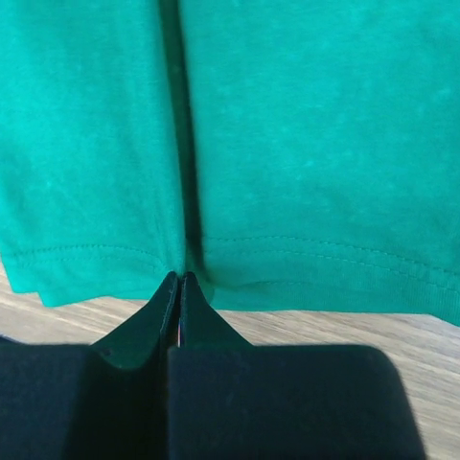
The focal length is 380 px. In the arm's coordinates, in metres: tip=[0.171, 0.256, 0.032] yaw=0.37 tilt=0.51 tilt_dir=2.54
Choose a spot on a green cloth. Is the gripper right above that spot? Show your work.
Green cloth: at (307, 162)
Going straight down, the gripper lands at: (193, 261)
Offset right in the image: about 0.042 m
Offset up in the image: about 0.047 m
Image right, in the arm's axes = (cos(yaw), sin(yaw)) = (cos(0.37), sin(0.37)) = (0.932, 0.362)
Image up, in the arm's axes = (-sin(yaw), cos(yaw)) = (-0.362, 0.932)
Move = offset right * image right + offset up * image up = 0.042 * (0.932, 0.362) + 0.047 * (-0.362, 0.932) = (0.022, 0.059) m
Target = tip + move = (0.171, 0.256) + (0.022, 0.059) = (0.193, 0.315) m
Distance to move = sqrt(0.022^2 + 0.059^2) = 0.063 m
Lined up (within 0.02 m)? 0.063 >= 0.02, so no
